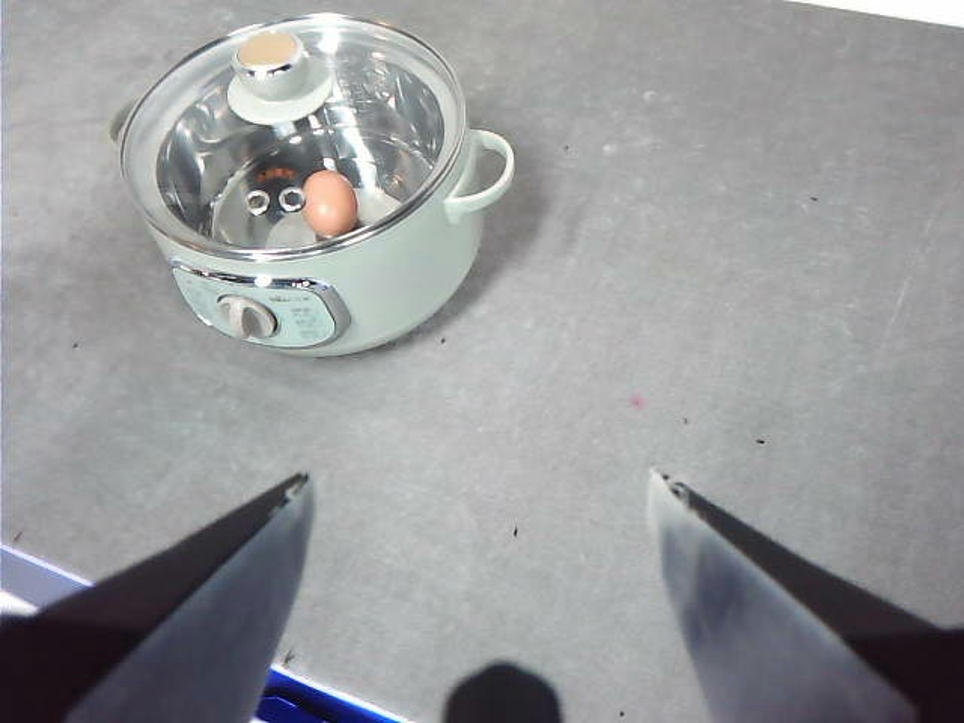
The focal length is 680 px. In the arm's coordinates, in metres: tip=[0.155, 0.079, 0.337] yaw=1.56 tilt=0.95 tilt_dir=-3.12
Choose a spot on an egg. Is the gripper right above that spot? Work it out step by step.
Egg: pixel (333, 201)
Spot straight below the gripper: (507, 701)
Gap right in the image ≈ -0.128 m
Gap up in the image ≈ 0.323 m
Image right, in the arm's axes = (cos(yaw), sin(yaw)) = (cos(1.56), sin(1.56)) = (0.011, 1.000)
Image up, in the arm's axes = (-sin(yaw), cos(yaw)) = (-1.000, 0.011)
Move = gap right × image right + gap up × image up = -0.128 × (0.011, 1.000) + 0.323 × (-1.000, 0.011) = (-0.324, -0.124) m
New position = tip + move = (0.155, 0.079) + (-0.324, -0.124) = (-0.169, -0.045) m
Length of the move = √((-0.324)² + (-0.124)²) = 0.347 m
Lined up (within 0.02 m)? 0.347 ≥ 0.02, so no
